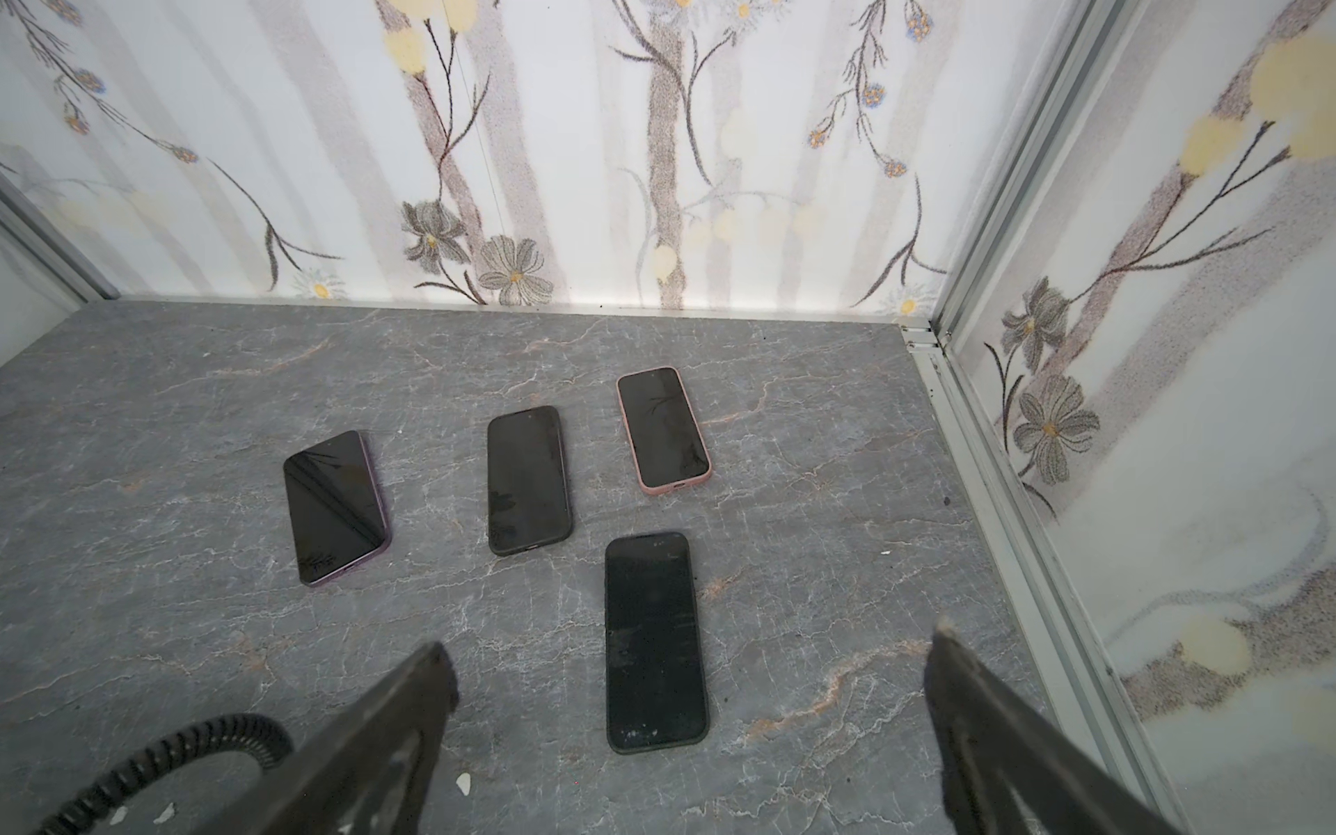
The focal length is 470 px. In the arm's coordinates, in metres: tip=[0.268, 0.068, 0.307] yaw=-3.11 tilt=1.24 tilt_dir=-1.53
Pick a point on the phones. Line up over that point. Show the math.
Phones: pixel (527, 481)
Spot straight below the gripper: (691, 821)
Offset right in the picture ≈ -0.156 m
Offset up in the picture ≈ 0.238 m
Picture right, in the arm's axes = (cos(yaw), sin(yaw)) = (cos(-3.11), sin(-3.11)) = (-1.000, -0.032)
Picture up, in the arm's axes = (-sin(yaw), cos(yaw)) = (0.032, -1.000)
Move = offset right × picture right + offset up × picture up = -0.156 × (-1.000, -0.032) + 0.238 × (0.032, -1.000) = (0.164, -0.233) m
Goal = tip + move = (0.268, 0.068) + (0.164, -0.233) = (0.432, -0.165) m
Length of the move = √(0.164² + (-0.233)²) = 0.285 m
Lined up before the move (within 0.02 m)? 0.285 ≥ 0.02, so no
